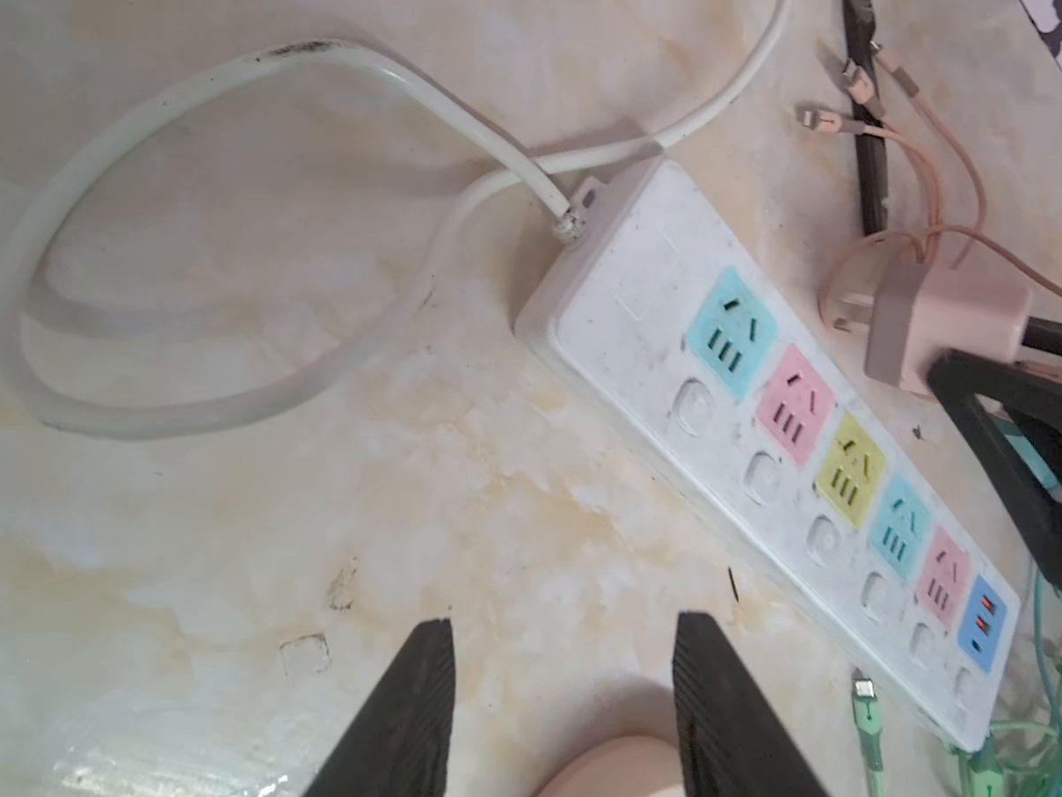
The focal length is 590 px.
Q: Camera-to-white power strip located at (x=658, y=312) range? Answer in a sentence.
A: The white power strip located at (x=658, y=312) appears at a camera distance of 0.197 m.
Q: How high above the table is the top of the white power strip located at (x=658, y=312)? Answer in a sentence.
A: Measured up from the table, the highest point of the white power strip located at (x=658, y=312) is at 0.032 m.
